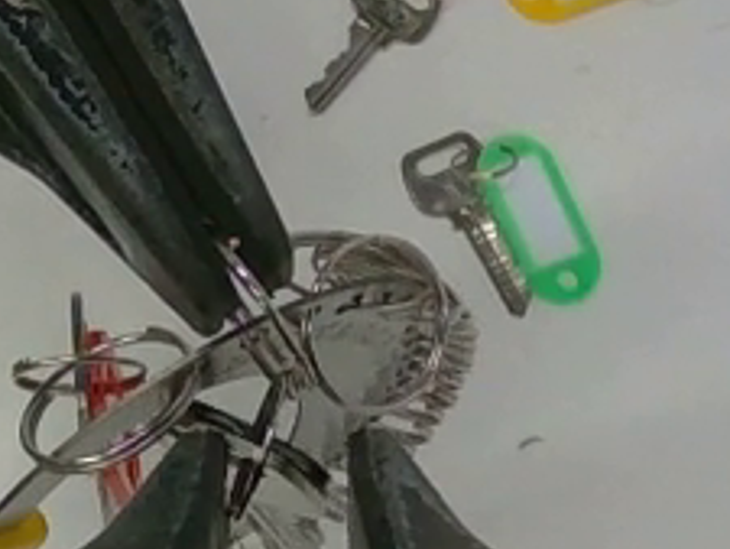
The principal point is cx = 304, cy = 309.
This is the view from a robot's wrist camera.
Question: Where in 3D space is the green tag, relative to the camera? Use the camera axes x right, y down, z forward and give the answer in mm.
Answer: (64, -20, 334)

